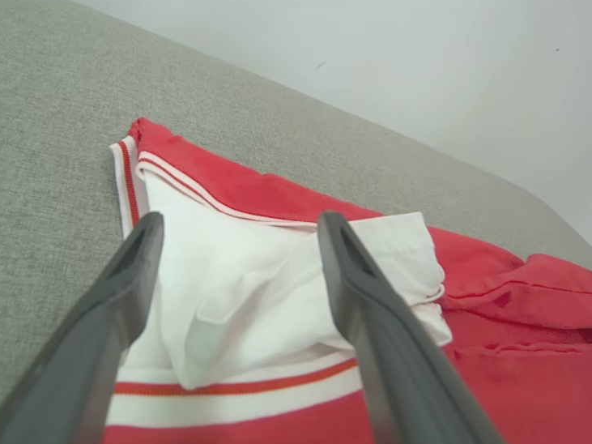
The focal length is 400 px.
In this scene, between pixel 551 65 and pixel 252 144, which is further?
pixel 551 65

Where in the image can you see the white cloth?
[244, 284]

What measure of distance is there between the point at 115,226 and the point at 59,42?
162 millimetres

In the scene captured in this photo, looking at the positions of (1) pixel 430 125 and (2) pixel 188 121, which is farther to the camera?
(1) pixel 430 125

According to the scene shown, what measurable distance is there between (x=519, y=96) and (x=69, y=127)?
2.442ft

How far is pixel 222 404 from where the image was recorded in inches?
5.34

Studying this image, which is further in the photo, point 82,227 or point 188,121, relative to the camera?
point 188,121

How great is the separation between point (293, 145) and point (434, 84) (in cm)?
45.2

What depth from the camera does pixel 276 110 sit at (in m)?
0.336

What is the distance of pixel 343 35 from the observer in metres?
0.571

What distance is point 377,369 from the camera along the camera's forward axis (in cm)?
7.4

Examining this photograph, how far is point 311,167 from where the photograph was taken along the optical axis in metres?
0.294

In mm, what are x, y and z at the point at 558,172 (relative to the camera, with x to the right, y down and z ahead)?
(539, -103, 873)

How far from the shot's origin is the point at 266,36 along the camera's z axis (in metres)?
0.541

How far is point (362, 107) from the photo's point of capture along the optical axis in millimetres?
654

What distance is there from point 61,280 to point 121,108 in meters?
0.123

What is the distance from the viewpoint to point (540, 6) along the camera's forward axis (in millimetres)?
610

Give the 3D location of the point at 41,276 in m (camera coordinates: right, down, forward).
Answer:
(-0.091, 0.020, 0.129)
